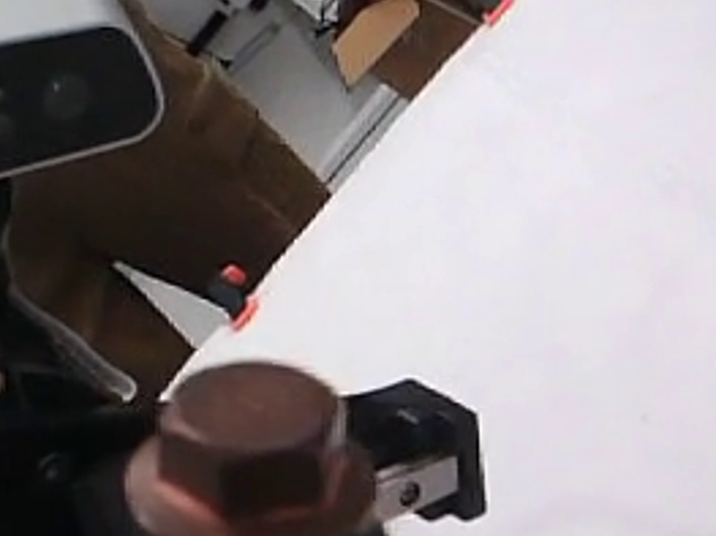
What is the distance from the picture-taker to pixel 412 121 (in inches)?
23.25

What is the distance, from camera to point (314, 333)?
540mm

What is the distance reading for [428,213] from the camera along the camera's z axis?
521 millimetres

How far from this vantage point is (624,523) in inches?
13.04

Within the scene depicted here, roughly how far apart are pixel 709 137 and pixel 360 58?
4.760 feet

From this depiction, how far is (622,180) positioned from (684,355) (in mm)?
89

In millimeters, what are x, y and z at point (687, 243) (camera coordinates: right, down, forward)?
(90, -7, 380)

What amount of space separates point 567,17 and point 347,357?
0.520 feet

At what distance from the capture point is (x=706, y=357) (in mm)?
344

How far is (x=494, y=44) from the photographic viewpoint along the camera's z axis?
57.1 cm

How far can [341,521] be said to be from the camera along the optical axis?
0.325ft

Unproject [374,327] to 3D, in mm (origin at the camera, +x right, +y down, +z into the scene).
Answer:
(6, 22, 499)

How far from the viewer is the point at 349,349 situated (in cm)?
50.5

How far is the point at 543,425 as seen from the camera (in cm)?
38.0

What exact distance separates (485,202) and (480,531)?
150mm

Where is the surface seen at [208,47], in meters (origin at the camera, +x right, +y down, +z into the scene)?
(-0.335, -0.494, 2.973)

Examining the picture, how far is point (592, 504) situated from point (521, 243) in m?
0.126
